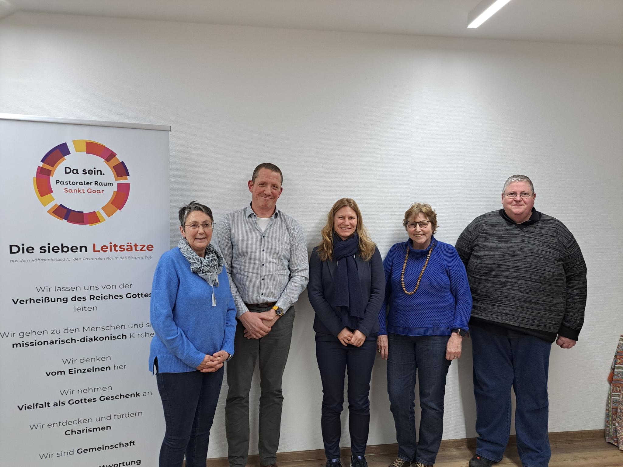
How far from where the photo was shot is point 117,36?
8.82 ft

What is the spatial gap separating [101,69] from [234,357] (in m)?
2.09

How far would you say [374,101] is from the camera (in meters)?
2.96

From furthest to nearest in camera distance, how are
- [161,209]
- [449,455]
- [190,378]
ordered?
[449,455] > [161,209] > [190,378]

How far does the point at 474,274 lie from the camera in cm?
277

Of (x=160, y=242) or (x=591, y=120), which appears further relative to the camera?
(x=591, y=120)

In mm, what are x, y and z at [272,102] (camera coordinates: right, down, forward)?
(-278, -931, 2852)

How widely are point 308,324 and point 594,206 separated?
2.44m

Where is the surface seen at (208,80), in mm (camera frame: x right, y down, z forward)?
(-713, -1062, 2787)

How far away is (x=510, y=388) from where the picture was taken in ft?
8.94

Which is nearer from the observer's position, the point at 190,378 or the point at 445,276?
the point at 190,378

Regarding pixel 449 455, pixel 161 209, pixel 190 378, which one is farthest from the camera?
pixel 449 455

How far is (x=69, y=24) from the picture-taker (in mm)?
2641

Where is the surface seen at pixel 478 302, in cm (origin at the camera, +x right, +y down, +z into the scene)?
(114, 47, 274)

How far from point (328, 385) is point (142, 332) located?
3.93 ft

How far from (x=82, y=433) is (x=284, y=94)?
8.17 feet

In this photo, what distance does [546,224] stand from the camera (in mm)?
2719

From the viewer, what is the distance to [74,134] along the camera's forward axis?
7.59ft

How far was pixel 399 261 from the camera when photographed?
2748mm

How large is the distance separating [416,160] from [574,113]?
1.35m

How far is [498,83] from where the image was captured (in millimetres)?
3105

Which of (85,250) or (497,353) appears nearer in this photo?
(85,250)

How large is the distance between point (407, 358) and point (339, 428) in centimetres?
64
